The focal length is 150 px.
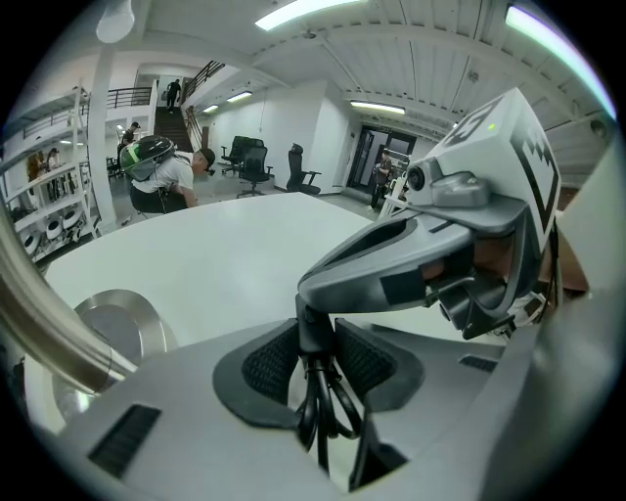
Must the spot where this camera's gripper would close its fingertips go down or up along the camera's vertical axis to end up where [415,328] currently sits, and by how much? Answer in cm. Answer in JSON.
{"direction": "down", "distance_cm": 5.4}

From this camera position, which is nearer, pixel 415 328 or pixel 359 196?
pixel 415 328

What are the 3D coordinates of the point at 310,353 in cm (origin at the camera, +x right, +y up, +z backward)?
(-0.2, -6.9, -8.4)

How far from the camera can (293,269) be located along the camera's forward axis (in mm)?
214

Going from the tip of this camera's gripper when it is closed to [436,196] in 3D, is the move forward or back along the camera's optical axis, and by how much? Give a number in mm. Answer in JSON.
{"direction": "back", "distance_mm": 32}

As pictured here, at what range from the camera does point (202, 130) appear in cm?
287.2

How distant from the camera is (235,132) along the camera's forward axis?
376.3cm

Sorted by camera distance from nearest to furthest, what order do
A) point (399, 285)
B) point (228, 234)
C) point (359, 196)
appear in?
point (399, 285) < point (228, 234) < point (359, 196)

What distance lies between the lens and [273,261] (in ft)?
0.713

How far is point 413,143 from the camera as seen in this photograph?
340.1 centimetres

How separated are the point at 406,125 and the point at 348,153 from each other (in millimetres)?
1936

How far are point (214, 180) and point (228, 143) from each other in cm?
230.5

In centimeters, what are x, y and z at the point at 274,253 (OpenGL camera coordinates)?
(-6.4, -0.8, -23.4)

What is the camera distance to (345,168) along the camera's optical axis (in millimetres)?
4465

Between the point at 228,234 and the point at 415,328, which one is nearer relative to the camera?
the point at 415,328

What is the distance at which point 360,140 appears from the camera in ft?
13.849

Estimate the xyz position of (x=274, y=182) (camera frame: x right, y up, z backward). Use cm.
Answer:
(-106.7, 181.4, -373.9)

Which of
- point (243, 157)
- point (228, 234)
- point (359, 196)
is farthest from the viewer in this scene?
point (359, 196)

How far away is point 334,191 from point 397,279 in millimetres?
4957

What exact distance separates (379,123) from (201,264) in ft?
17.560

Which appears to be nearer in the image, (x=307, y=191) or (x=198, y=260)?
(x=198, y=260)

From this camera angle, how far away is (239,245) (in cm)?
23.1

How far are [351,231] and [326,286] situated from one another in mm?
315

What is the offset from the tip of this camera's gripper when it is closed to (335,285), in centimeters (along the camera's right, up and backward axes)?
(0.5, 3.3, 2.8)

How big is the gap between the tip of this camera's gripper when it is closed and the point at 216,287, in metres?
0.132

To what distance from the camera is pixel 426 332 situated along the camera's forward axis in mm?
156

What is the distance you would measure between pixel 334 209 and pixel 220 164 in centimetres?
599.1
